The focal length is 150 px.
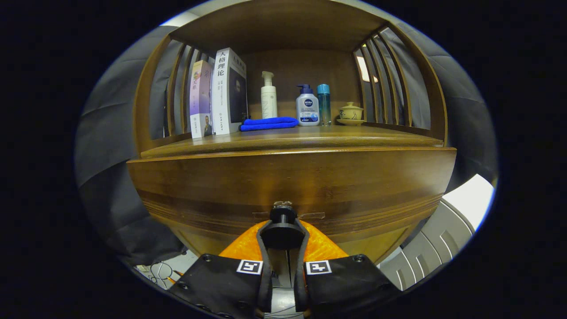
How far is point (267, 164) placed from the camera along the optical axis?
14.8cm

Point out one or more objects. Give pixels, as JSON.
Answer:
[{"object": "drawer knob", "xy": [283, 215]}]

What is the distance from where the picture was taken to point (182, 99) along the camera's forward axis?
263 millimetres

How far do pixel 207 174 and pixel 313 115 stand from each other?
31.6cm

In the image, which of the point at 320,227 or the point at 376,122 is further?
the point at 376,122

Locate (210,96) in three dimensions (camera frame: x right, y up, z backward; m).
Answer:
(-0.196, 0.202, -0.296)

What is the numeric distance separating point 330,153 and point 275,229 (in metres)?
0.098

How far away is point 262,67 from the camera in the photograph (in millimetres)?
403

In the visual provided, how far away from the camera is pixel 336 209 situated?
162 millimetres

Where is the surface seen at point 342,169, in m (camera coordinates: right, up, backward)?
(0.059, -0.006, -0.146)

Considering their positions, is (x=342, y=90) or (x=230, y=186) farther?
(x=342, y=90)

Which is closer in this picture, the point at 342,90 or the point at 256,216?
the point at 256,216

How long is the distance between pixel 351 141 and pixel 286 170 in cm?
7.9

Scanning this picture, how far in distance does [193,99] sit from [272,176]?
295mm

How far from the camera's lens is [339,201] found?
15.9 centimetres

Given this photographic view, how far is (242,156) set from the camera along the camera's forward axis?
145mm

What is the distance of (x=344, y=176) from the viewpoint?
148 millimetres

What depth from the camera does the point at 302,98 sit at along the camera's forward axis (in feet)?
1.135
